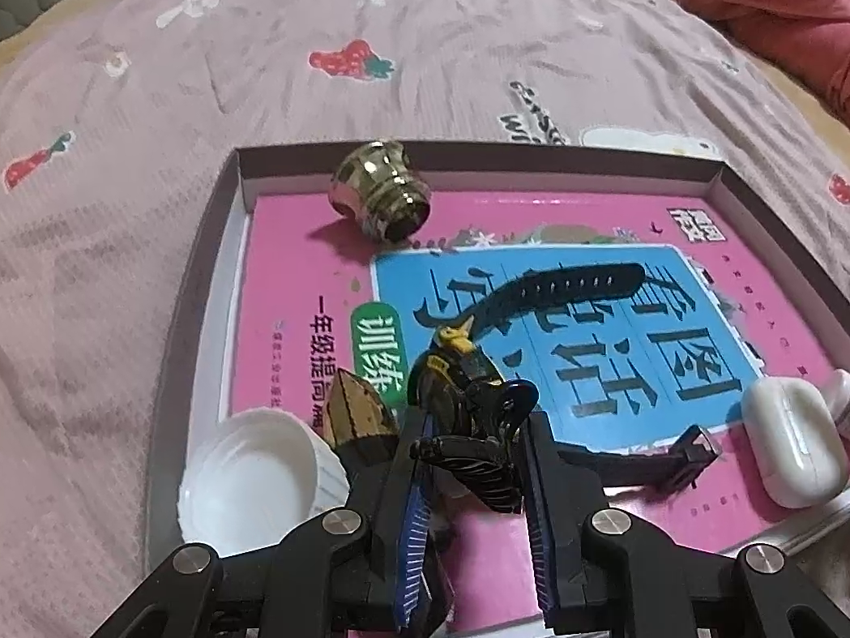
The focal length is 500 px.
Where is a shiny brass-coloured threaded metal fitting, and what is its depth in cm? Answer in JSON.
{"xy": [378, 191], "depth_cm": 20.7}
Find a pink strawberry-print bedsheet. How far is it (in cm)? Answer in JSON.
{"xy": [86, 244], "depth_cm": 18.8}
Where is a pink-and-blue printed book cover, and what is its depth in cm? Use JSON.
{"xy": [572, 228], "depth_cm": 26.5}
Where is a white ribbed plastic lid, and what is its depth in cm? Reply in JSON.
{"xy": [256, 483], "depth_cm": 12.1}
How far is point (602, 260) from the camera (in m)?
0.251
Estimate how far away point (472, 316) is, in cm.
17.9
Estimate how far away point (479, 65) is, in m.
0.408
